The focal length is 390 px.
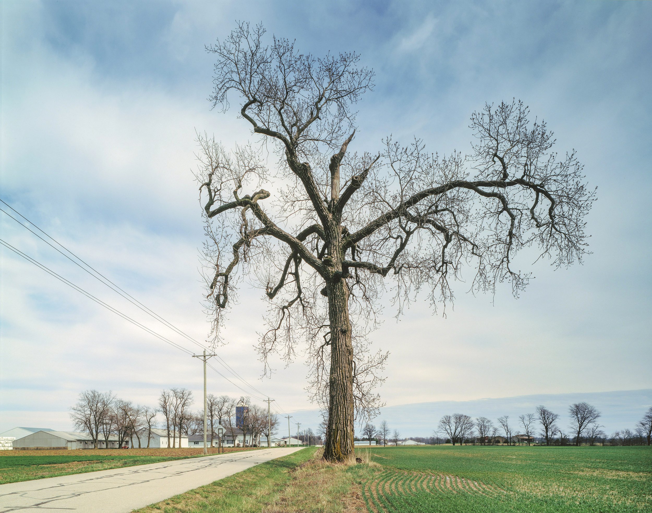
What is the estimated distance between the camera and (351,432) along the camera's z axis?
35.7ft

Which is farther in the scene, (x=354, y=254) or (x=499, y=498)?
(x=354, y=254)

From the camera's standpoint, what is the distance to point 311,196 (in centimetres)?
1244

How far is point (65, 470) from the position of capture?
13656mm

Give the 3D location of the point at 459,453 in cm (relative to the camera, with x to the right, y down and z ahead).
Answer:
(858, 1263, 2523)

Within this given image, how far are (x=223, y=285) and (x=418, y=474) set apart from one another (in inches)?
287

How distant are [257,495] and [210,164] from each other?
8.74m

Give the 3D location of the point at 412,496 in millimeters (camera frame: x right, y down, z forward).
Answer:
(1364, 3797, 6234)

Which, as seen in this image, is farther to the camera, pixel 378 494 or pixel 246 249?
pixel 246 249

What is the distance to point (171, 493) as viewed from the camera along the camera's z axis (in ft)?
25.9

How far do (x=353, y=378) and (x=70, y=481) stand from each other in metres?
8.12

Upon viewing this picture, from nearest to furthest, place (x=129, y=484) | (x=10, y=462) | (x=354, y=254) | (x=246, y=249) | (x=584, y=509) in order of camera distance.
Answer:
(x=584, y=509), (x=129, y=484), (x=246, y=249), (x=354, y=254), (x=10, y=462)

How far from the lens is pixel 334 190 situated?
43.4 ft

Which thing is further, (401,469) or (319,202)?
(319,202)

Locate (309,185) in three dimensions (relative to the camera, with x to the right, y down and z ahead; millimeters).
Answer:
(-505, -2250, 12406)

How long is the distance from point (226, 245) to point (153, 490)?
243 inches

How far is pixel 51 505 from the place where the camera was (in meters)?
6.39

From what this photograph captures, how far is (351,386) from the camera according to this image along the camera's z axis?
36.9 ft

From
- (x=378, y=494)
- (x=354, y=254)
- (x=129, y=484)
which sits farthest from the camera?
(x=354, y=254)

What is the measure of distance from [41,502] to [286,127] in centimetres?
1059

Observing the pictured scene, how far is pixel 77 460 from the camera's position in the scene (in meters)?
22.0

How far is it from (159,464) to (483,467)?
12.6m

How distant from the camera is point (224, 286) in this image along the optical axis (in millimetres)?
11953
